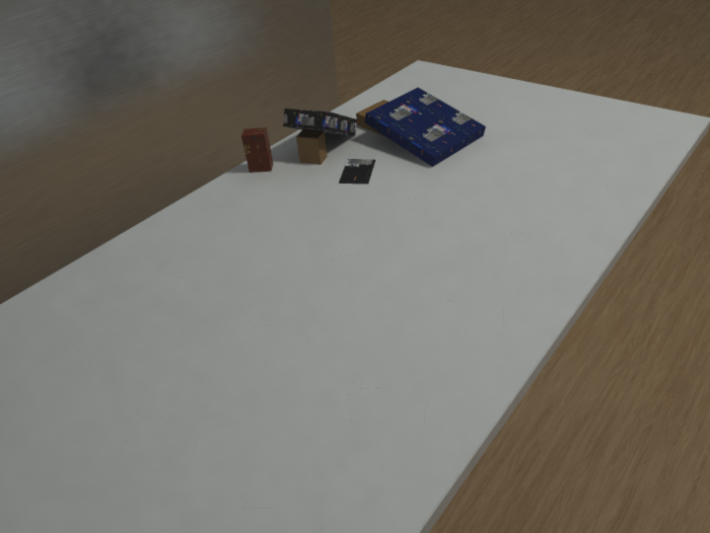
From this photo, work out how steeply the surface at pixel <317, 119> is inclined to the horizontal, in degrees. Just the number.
60
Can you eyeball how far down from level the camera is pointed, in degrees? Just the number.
39
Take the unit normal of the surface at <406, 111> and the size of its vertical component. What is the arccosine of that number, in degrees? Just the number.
12
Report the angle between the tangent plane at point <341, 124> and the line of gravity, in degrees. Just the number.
0
